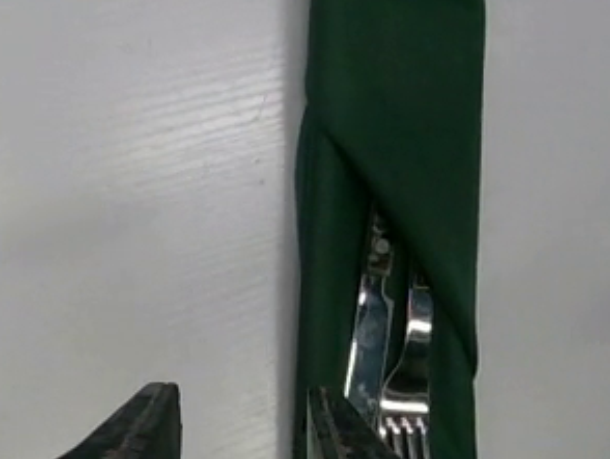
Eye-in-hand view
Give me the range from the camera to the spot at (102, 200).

31.5 cm.

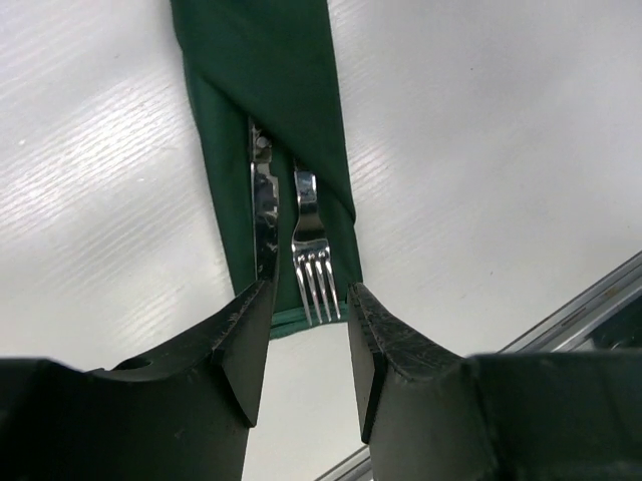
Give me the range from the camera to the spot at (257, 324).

12.2 cm.

